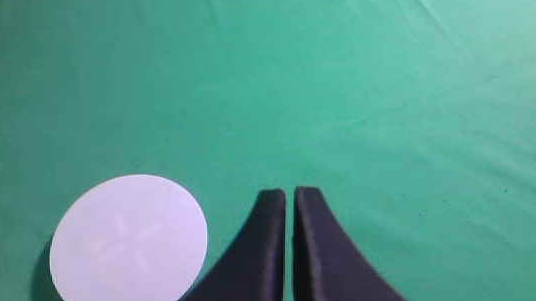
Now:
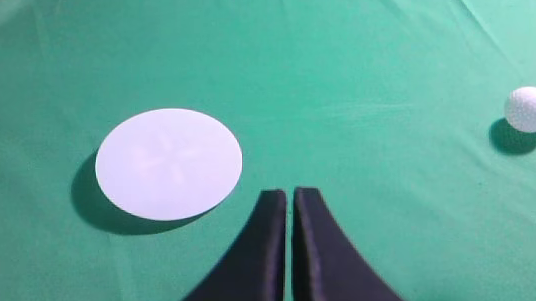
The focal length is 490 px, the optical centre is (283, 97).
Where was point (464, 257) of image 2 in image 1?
[440, 290]
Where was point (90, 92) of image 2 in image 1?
[21, 168]
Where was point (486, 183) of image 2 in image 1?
[450, 199]
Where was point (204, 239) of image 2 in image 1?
out of view
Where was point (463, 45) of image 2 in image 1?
[406, 29]
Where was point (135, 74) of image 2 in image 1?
[66, 133]
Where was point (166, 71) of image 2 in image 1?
[100, 123]
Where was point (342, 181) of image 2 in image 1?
hidden
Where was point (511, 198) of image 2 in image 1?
[475, 211]
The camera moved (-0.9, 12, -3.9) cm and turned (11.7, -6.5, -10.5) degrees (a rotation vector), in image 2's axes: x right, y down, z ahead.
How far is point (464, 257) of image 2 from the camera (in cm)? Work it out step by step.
Match in image 1: (440, 290)
Lens distortion: small
With the camera's turn undone = (440, 290) rotated by (-11.7, 6.5, 10.5) degrees = (472, 466)
Parallax in y = 466 − 257 = 209 px
Pixels from centre = 466 − 97 = 369 px
Depth = (focal length × move down − pixels from centre × move ahead) / parallax = (490 × 12 − 369 × (-3.9)) / 209 = (5880 − (-1439.1)) / 209 = 7319.1 / 209 = 35.0 cm
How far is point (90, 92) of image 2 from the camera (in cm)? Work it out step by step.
Match in image 1: (21, 168)
Lens distortion: small
With the camera's turn undone = (21, 168) rotated by (-11.7, 6.5, 10.5) degrees = (62, 223)
Parallax in y = 223 − 92 = 131 px
Pixels from centre = 223 − 97 = 126 px
Depth = (focal length × move down − pixels from centre × move ahead) / parallax = (490 × 12 − 126 × (-3.9)) / 131 = (5880 − (-491.4)) / 131 = 6371.4 / 131 = 48.6 cm
